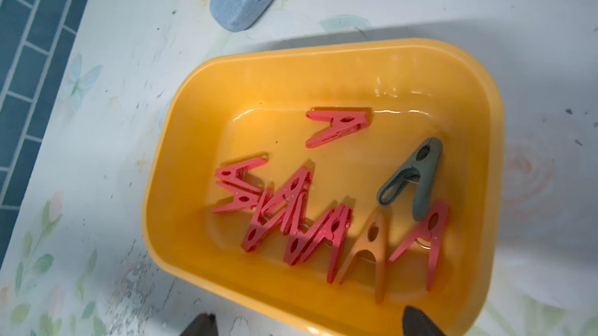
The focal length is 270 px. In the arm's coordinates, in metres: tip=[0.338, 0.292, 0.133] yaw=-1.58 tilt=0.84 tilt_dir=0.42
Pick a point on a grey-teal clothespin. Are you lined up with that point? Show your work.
Grey-teal clothespin: pixel (417, 169)
Spot straight below the gripper: (371, 286)
Gap right in the picture ~ 0.040 m
Gap up in the picture ~ 0.075 m
Picture right, in the arm's axes = (cos(yaw), sin(yaw)) = (cos(-1.58), sin(-1.58)) = (-0.009, -1.000)
Picture up, in the arm's axes = (-sin(yaw), cos(yaw)) = (1.000, -0.009)
Move = gap right * picture right + gap up * picture up = 0.040 * (-0.009, -1.000) + 0.075 * (1.000, -0.009) = (0.075, -0.041) m
Goal = tip + move = (0.338, 0.292) + (0.075, -0.041) = (0.413, 0.251) m
Length of the move = sqrt(0.075**2 + (-0.041)**2) = 0.085 m
Lined up (within 0.02 m)? 0.085 >= 0.02, so no
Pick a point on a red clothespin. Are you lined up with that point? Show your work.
Red clothespin: pixel (348, 122)
Spot straight below the gripper: (371, 286)
Gap right in the picture ~ -0.010 m
Gap up in the picture ~ 0.123 m
Picture right, in the arm's axes = (cos(yaw), sin(yaw)) = (cos(-1.58), sin(-1.58)) = (-0.009, -1.000)
Picture up, in the arm's axes = (-sin(yaw), cos(yaw)) = (1.000, -0.009)
Move = gap right * picture right + gap up * picture up = -0.010 * (-0.009, -1.000) + 0.123 * (1.000, -0.009) = (0.123, 0.009) m
Goal = tip + move = (0.338, 0.292) + (0.123, 0.009) = (0.461, 0.301) m
Length of the move = sqrt(0.123**2 + 0.009**2) = 0.123 m
Lined up (within 0.02 m)? 0.123 >= 0.02, so no
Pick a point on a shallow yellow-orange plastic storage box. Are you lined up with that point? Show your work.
Shallow yellow-orange plastic storage box: pixel (241, 103)
Spot straight below the gripper: (371, 286)
Gap right in the picture ~ -0.116 m
Gap up in the picture ~ 0.157 m
Picture right, in the arm's axes = (cos(yaw), sin(yaw)) = (cos(-1.58), sin(-1.58)) = (-0.009, -1.000)
Picture up, in the arm's axes = (-sin(yaw), cos(yaw)) = (1.000, -0.009)
Move = gap right * picture right + gap up * picture up = -0.116 * (-0.009, -1.000) + 0.157 * (1.000, -0.009) = (0.158, 0.115) m
Goal = tip + move = (0.338, 0.292) + (0.158, 0.115) = (0.496, 0.407) m
Length of the move = sqrt(0.158**2 + 0.115**2) = 0.195 m
Lined up (within 0.02 m)? 0.195 >= 0.02, so no
